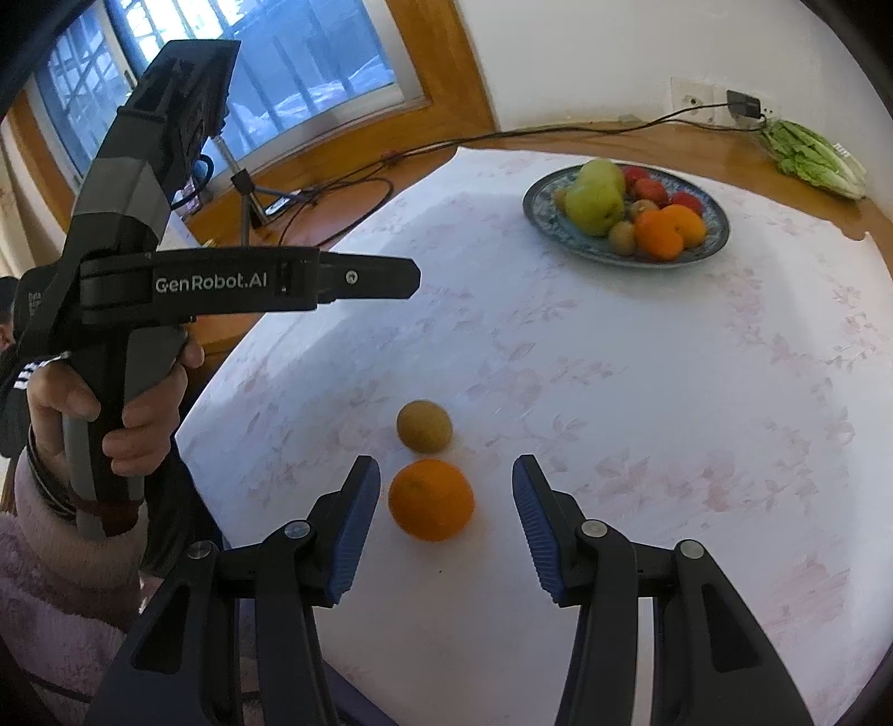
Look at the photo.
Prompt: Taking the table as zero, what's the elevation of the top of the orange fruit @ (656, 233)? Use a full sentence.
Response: The top of the orange fruit @ (656, 233) is 4.0 cm above the table.

